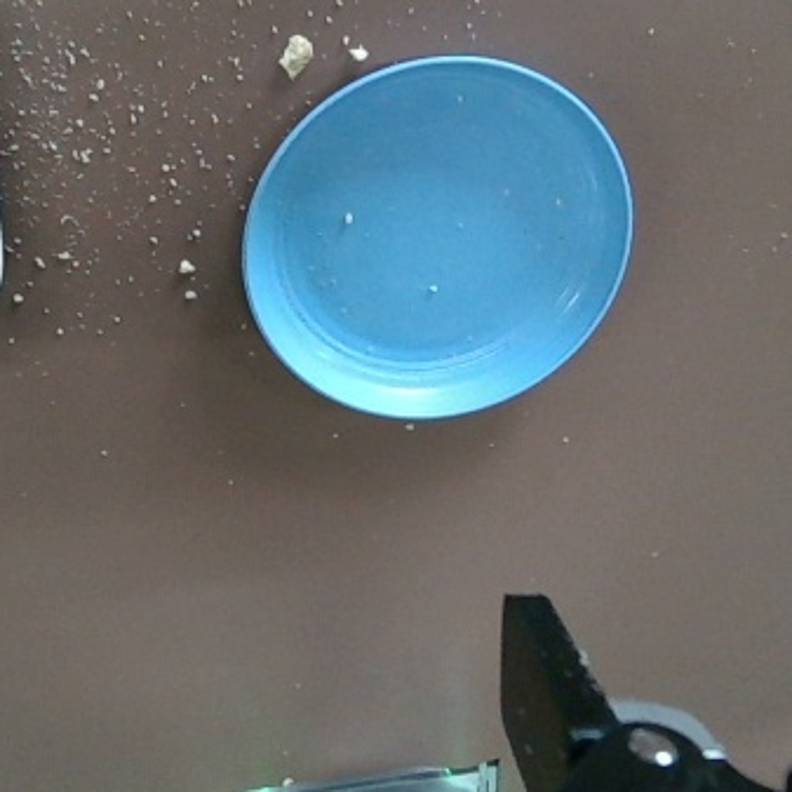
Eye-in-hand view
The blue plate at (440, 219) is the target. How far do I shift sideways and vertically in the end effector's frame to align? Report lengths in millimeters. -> 85 mm to the right and 62 mm up.
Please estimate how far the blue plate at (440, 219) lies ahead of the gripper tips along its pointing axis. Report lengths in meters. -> About 0.311 m.
